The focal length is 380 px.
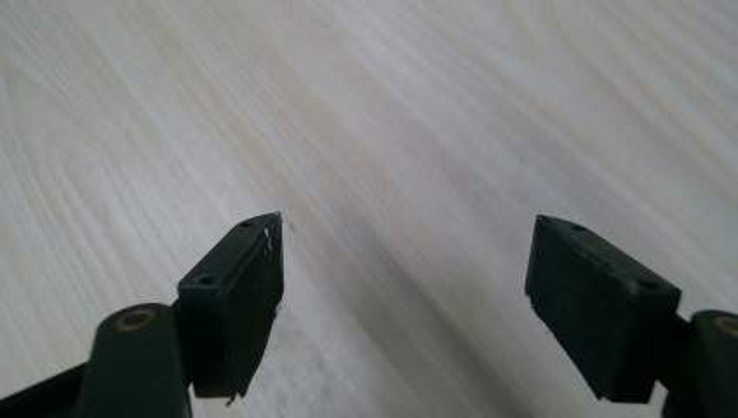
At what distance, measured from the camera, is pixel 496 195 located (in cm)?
13.5

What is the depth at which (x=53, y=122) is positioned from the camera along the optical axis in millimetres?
158

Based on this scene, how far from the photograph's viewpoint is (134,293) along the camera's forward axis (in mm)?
141

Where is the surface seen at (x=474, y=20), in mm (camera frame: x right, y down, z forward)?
(42, -74, 149)

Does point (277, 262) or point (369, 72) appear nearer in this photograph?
point (277, 262)

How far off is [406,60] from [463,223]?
0.222 feet

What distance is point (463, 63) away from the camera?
0.145 m

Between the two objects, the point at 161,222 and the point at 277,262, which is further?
the point at 161,222

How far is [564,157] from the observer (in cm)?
13.5

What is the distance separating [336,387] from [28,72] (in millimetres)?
186

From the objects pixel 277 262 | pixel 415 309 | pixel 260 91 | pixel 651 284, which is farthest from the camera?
pixel 260 91

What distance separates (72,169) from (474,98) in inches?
6.41

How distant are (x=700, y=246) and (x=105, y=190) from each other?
0.716ft

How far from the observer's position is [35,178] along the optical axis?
15.4 centimetres

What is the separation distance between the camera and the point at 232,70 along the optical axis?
6.09 inches

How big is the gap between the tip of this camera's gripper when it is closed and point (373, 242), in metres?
0.025

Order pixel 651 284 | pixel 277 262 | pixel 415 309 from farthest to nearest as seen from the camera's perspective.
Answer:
pixel 415 309 > pixel 277 262 > pixel 651 284

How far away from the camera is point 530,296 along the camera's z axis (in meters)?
0.114

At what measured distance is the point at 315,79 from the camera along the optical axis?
0.493ft

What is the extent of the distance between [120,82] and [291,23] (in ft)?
0.251

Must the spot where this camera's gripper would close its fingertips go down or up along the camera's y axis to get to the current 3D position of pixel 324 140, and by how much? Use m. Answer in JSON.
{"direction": "up", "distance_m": 0.033}

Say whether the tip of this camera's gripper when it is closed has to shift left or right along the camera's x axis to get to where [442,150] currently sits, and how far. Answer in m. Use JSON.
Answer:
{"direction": "right", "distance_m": 0.019}

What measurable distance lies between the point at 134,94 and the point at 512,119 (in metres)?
0.152

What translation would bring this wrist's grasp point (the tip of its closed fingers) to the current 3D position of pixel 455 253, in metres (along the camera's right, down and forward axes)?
(0.022, 0.009, 0.021)

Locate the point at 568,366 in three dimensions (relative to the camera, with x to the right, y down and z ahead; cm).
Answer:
(6.5, 5.2, 12.3)

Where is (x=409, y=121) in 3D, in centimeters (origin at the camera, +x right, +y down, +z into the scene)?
(1.6, -3.3, 14.3)

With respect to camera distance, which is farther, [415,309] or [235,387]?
[415,309]
